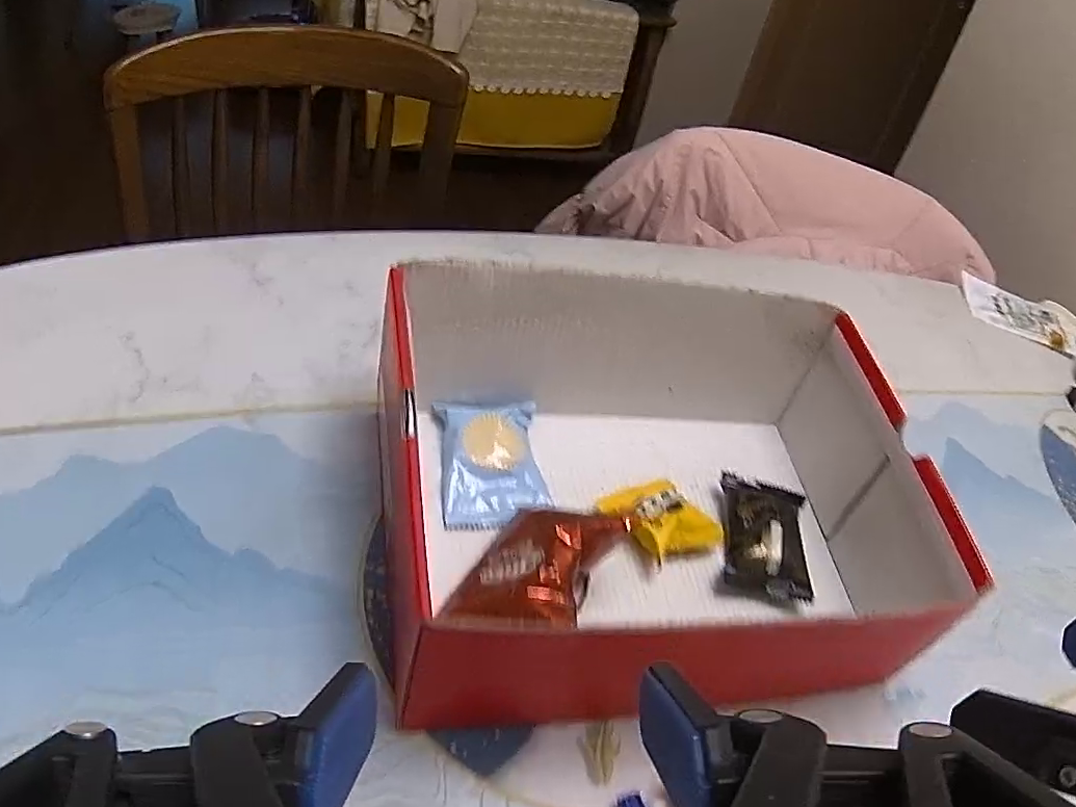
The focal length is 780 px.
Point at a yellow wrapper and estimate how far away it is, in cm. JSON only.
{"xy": [664, 521], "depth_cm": 42.1}
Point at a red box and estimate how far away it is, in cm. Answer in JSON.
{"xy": [648, 381], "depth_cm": 48.2}
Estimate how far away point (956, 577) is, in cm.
35.1
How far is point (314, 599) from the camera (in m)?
0.381
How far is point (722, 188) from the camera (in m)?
0.820
